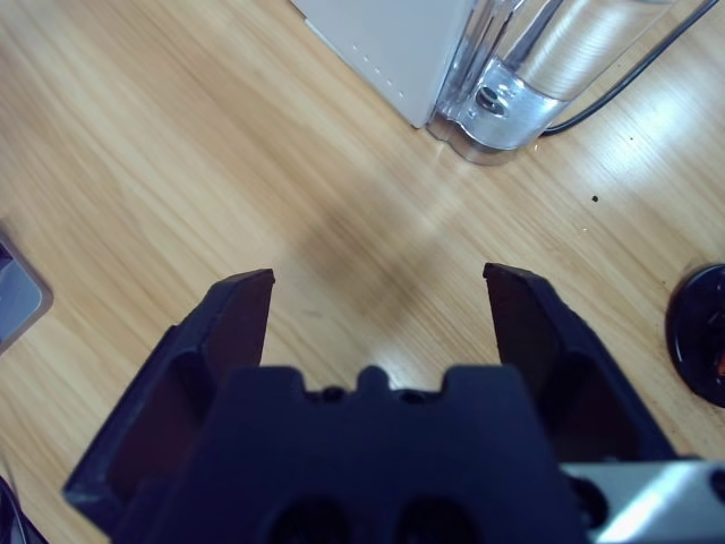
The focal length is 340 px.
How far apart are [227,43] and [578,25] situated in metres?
0.24

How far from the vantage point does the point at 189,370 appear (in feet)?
0.25

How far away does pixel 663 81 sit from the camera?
27.7cm

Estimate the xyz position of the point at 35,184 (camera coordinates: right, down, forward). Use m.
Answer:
(-0.239, -0.074, 0.232)

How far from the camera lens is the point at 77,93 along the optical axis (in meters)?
0.24

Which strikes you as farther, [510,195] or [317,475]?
[510,195]

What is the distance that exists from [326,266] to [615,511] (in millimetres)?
211

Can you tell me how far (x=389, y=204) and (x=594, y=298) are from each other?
16.9cm

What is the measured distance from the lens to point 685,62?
281 mm

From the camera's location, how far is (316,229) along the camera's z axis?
24.2 cm

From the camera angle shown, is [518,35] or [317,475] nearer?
[317,475]

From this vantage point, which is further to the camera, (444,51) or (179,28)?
(179,28)

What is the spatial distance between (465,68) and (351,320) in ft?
0.56

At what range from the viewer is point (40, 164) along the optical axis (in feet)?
0.77

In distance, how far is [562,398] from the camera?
0.265ft

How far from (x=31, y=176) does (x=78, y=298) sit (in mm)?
98

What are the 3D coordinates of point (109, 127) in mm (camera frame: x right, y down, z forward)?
(-190, -117, 240)

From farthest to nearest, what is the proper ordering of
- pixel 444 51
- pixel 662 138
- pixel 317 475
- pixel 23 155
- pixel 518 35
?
pixel 662 138 → pixel 23 155 → pixel 444 51 → pixel 518 35 → pixel 317 475

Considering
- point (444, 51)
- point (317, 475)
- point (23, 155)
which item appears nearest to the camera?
point (317, 475)

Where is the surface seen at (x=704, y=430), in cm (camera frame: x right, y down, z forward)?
(25.2, 10.8, 24.6)

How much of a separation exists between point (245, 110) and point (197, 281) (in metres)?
0.13

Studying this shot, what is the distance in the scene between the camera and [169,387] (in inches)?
2.79

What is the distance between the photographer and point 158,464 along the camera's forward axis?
0.07 m
